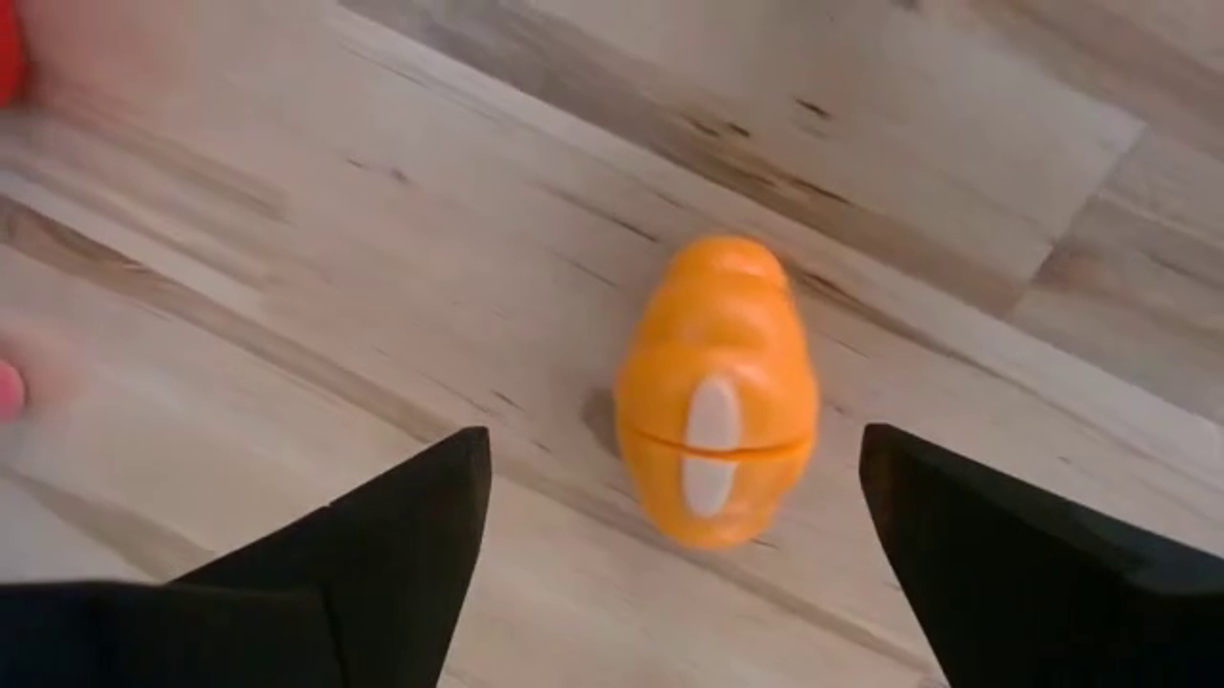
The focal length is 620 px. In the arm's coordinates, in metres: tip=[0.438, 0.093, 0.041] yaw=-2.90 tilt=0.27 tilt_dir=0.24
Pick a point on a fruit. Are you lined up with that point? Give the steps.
Fruit: pixel (718, 390)
Spot straight below the gripper: (695, 420)
Error right in the picture: about 0.004 m
Error up in the picture: about 0.006 m
Picture right, in the arm's axes = (cos(yaw), sin(yaw)) = (cos(-2.90), sin(-2.90)) = (-0.971, -0.239)
Picture up, in the arm's axes = (-sin(yaw), cos(yaw)) = (0.239, -0.971)
Move = error right * picture right + error up * picture up = 0.004 * (-0.971, -0.239) + 0.006 * (0.239, -0.971) = (-0.002, -0.007) m
Goal = tip + move = (0.438, 0.093) + (-0.002, -0.007) = (0.436, 0.086) m
Distance to move = sqrt((-0.002)^2 + (-0.007)^2) = 0.007 m
Lined up (within 0.02 m)? 0.007 < 0.02, so yes
